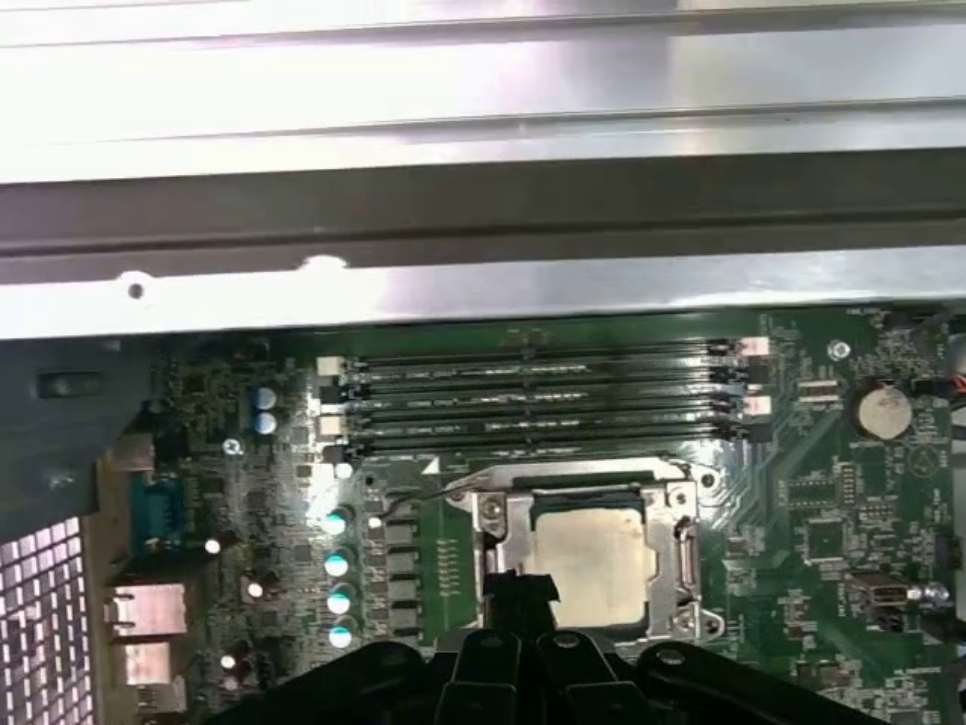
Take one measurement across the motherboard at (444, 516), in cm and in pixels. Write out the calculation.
Actual span ≈ 30.9 cm
Edge pixels: (132, 516), (951, 516)
Apparent span = 951 − 132 = 819 px
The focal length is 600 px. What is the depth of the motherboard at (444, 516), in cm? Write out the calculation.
Depth = focal length × actual span / apparent span = 600 × 30.9 / 819 = 22.6 cm
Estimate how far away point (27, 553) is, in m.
0.165
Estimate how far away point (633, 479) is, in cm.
22.4
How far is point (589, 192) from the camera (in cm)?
7.3
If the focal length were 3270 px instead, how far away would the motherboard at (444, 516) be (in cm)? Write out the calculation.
Depth = focal length × actual span / apparent span = 3270 × 30.9 / 819 = 123.4 cm
